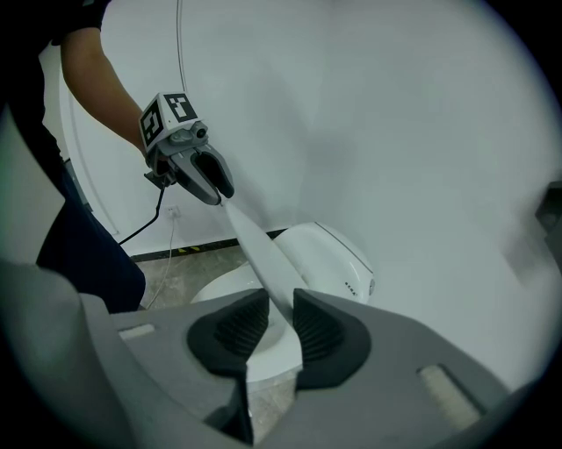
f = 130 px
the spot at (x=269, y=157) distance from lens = 31 inches
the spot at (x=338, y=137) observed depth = 24 inches
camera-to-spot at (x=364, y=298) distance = 13 inches
